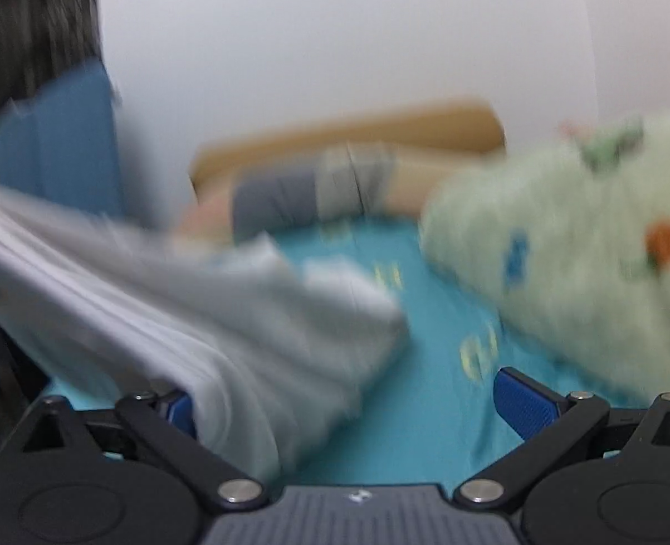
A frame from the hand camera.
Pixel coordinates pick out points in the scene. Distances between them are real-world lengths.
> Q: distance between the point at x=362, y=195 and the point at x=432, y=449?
I get 556 mm.
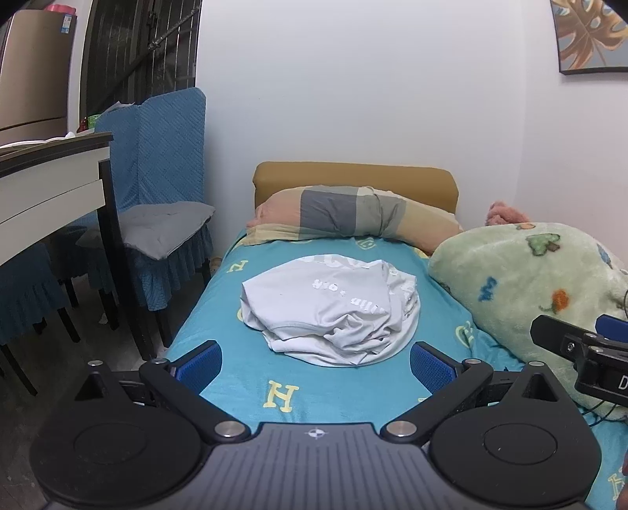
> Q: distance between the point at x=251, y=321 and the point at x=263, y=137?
I get 969 mm.
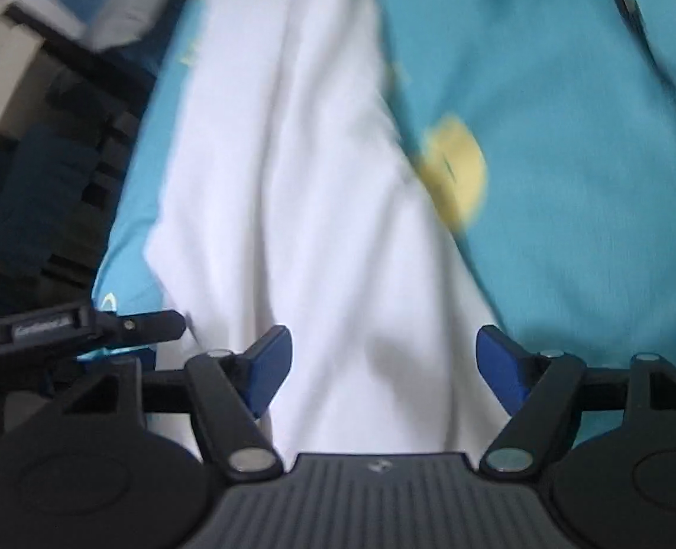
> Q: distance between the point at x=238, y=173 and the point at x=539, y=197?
I get 198 mm.
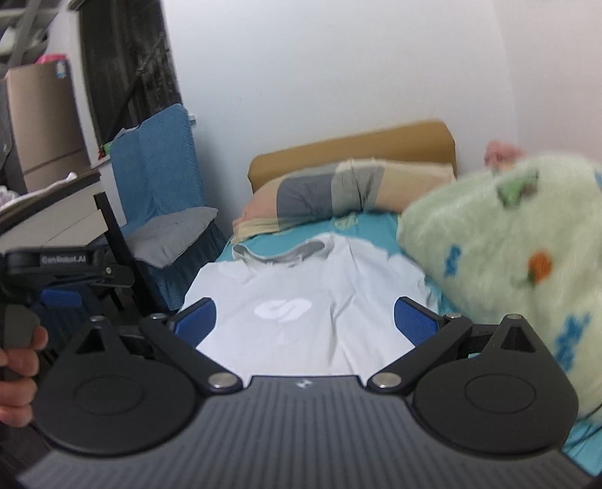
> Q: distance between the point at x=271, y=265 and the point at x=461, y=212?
I get 422 mm.
